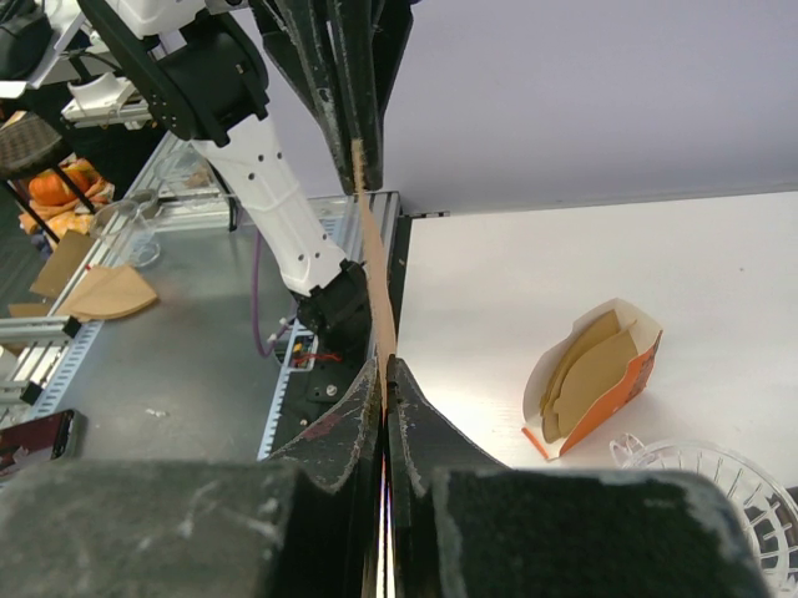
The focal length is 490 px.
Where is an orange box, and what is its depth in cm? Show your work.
Location: (596, 370)
Endpoints: (527, 436), (649, 315)
Apparent size = √((649 - 527)² + (436 - 315)²) = 172 px
True size ≈ 18.7 cm
Depth = focal length · true size / apparent size = 490 · 18.7 / 172 = 53.3 cm
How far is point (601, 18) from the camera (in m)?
0.61
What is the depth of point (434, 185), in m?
0.84
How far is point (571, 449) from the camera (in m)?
0.54
